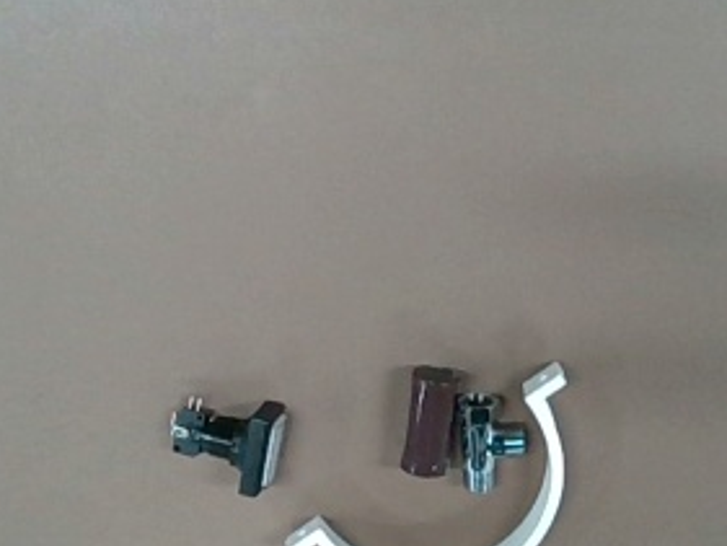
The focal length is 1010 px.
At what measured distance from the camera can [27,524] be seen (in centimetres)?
62.3

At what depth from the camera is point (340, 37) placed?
1.822ft

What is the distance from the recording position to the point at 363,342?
593 millimetres

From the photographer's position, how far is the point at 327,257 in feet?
1.91

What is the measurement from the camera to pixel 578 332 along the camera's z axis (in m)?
0.59

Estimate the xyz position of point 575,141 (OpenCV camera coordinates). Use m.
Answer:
(0.120, -0.074, 0.565)

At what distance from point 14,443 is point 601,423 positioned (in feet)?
1.17

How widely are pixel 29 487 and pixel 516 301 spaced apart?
0.32 metres

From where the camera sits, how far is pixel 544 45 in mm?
554

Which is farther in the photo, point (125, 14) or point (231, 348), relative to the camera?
point (231, 348)

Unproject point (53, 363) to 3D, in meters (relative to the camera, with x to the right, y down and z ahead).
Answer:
(-0.184, 0.054, 0.600)

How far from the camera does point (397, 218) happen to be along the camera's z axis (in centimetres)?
57.7

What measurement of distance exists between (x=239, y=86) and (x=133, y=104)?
0.196 feet

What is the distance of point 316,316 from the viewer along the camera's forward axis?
590 mm

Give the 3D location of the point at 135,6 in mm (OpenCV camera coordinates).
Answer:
(-122, -143, 555)

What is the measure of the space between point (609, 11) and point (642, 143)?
7.5 centimetres

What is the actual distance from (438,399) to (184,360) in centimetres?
15.2

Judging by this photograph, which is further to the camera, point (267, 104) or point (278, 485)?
point (278, 485)

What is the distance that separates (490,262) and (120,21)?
0.24m

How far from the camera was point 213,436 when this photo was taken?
0.59 metres
